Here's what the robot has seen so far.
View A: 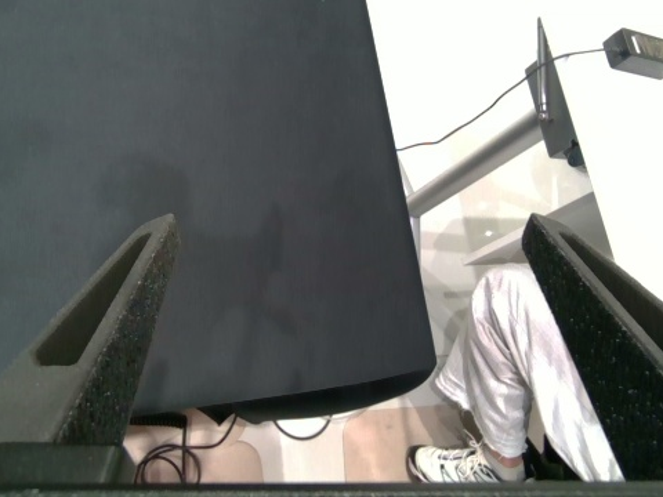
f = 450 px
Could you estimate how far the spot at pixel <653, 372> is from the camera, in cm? approximately 7.8 centimetres
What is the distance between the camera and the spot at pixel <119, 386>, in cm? approximately 8.3 centimetres
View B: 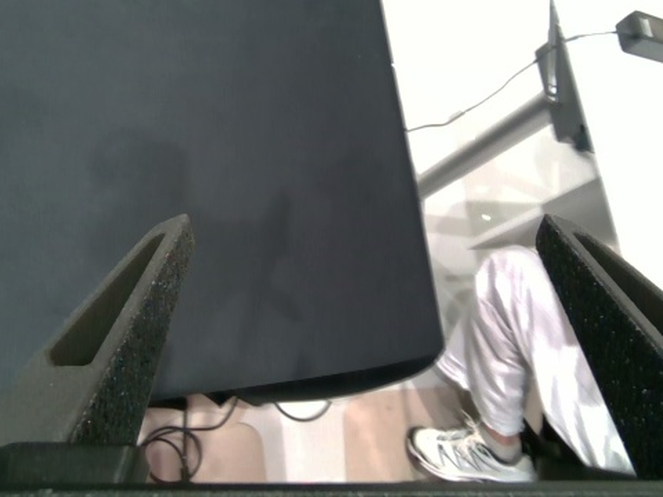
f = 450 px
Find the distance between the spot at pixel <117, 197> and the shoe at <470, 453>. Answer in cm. approximately 94.5 centimetres
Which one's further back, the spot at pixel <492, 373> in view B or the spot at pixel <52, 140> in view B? the spot at pixel <492, 373> in view B
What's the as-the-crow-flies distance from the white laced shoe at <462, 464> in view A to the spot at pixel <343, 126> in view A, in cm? approximately 86.2 centimetres
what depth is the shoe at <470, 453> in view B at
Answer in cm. approximately 98.5 centimetres
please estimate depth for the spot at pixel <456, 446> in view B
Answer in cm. approximately 100.5 centimetres
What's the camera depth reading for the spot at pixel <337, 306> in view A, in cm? approximately 38.0 centimetres
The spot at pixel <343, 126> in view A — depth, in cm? approximately 43.2 centimetres
